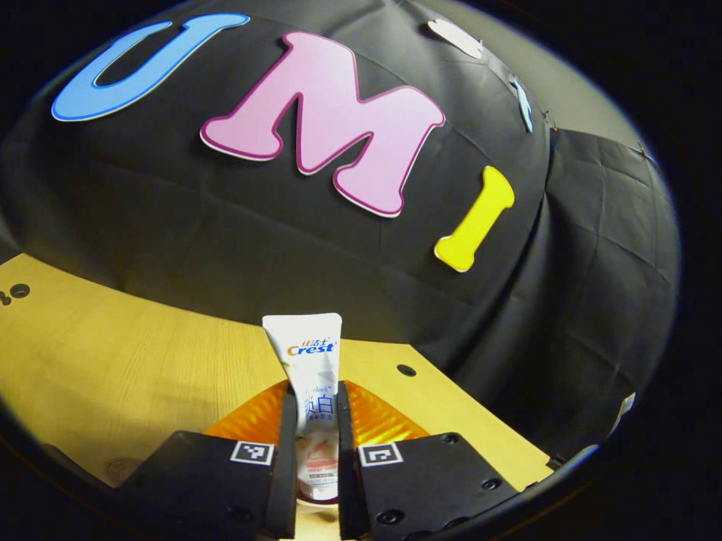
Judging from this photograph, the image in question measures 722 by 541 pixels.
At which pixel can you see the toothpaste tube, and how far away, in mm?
(311,376), 111 mm

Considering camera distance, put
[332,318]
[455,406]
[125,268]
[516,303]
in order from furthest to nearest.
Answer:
[516,303] → [455,406] → [125,268] → [332,318]

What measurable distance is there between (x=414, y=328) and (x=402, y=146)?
1.674ft

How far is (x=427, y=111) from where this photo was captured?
1.187 ft

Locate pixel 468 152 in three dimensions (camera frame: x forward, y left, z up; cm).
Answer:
(44.5, -25.4, 29.7)

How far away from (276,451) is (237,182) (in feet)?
1.154

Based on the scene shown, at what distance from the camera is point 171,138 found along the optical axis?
20.7 centimetres

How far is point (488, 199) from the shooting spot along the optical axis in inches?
20.69

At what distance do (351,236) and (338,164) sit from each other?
0.143 m

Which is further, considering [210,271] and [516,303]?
[516,303]

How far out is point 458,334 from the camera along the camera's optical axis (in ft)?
2.451

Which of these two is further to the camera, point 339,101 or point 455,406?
point 455,406

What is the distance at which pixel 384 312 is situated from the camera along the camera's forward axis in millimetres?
557

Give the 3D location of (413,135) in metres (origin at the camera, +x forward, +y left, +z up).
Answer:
(0.374, -0.107, 0.280)

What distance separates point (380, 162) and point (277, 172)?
0.173 m

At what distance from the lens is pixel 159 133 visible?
191 mm

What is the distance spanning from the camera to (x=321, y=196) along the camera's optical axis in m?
0.359

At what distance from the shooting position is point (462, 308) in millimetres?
687
